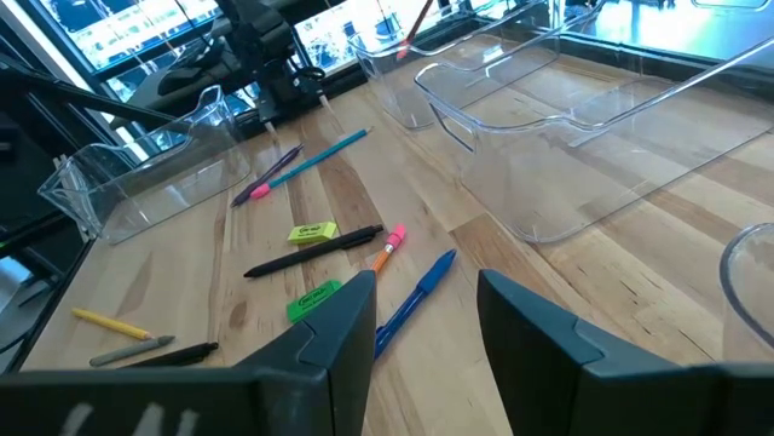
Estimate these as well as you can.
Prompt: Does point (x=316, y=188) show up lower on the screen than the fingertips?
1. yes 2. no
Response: 2

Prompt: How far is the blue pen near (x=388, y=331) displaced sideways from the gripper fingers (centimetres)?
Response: left by 1.5 centimetres

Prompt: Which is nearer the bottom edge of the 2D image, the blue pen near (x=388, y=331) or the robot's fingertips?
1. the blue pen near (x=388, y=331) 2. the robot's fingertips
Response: 1

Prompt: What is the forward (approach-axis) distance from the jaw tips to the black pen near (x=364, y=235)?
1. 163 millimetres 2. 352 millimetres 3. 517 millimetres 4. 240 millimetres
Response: 4

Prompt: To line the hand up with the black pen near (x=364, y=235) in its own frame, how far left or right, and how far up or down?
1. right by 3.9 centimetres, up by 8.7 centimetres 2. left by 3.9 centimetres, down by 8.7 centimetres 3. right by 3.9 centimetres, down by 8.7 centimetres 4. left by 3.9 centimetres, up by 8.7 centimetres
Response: 2

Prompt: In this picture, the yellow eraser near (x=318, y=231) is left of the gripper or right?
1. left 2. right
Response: 1

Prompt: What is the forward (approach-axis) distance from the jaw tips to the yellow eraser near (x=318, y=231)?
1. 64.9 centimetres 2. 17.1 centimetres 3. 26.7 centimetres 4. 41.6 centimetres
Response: 3

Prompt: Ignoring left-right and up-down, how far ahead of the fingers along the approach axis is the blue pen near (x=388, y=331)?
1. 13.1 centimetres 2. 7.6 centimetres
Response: 1

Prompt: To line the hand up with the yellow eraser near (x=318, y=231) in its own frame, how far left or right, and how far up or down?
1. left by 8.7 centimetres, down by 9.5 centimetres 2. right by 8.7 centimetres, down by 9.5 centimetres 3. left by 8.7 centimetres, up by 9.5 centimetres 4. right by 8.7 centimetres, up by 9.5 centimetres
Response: 1

